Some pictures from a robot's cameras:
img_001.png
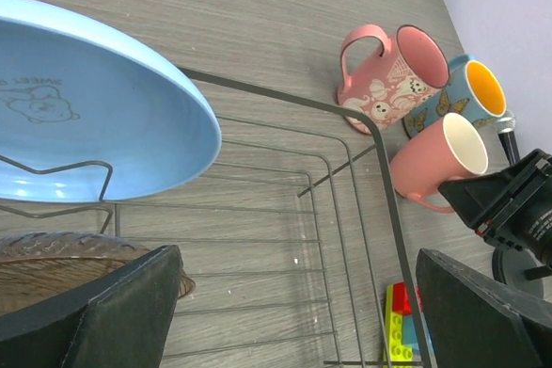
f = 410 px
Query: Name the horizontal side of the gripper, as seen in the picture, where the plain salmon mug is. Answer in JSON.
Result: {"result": "right"}
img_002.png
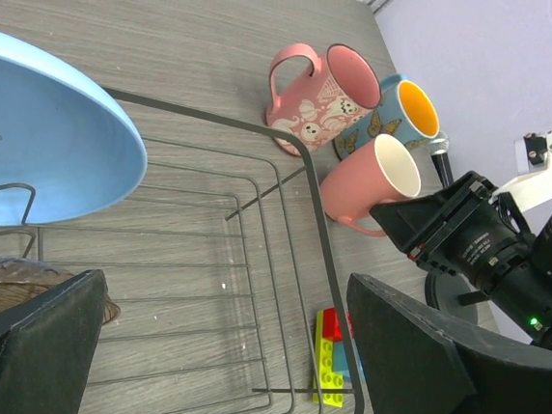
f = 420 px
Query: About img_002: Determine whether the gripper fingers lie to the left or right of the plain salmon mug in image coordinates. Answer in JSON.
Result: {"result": "left"}
